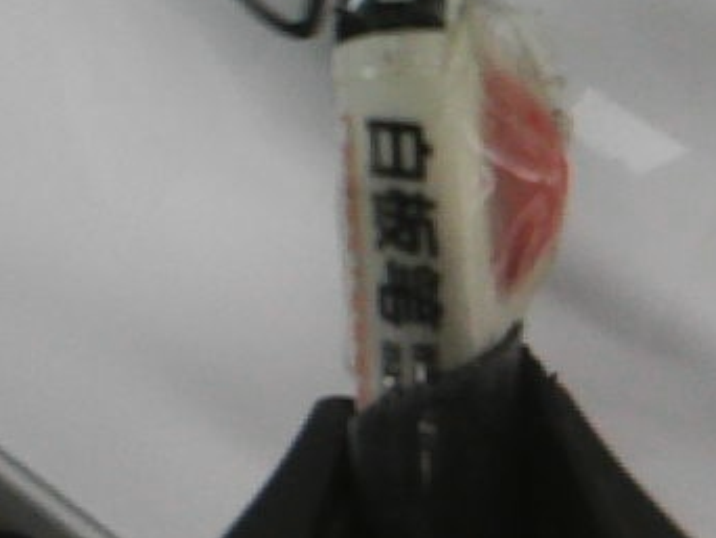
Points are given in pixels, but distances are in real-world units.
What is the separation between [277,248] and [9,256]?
9.0cm

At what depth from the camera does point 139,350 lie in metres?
0.25

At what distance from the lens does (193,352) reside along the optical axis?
0.790ft

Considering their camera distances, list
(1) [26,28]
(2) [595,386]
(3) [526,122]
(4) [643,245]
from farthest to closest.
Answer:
(1) [26,28] → (2) [595,386] → (4) [643,245] → (3) [526,122]

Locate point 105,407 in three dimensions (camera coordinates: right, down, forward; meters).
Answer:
(-0.066, 0.036, 0.283)

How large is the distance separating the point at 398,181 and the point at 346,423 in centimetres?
2.5

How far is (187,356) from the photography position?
243 mm

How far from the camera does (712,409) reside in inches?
6.36

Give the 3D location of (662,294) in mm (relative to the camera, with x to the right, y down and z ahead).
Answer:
(45, 4, 152)

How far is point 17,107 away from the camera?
0.21 meters

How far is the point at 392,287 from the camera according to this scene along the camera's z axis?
0.11 m

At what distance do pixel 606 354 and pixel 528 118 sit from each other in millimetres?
63

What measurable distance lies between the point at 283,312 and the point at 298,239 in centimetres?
2.3

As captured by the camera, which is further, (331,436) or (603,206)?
(603,206)

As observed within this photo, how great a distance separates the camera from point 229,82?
0.18 m

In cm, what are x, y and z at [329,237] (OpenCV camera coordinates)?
(-0.5, -0.6, 18.9)

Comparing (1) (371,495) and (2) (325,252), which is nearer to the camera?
(1) (371,495)

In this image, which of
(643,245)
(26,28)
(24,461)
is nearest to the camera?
(643,245)

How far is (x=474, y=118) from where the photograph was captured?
110mm

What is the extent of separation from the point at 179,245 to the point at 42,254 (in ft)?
0.16

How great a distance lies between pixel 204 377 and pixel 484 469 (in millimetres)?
149

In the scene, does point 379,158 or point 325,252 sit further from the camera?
point 325,252

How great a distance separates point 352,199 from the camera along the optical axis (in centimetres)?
10.8
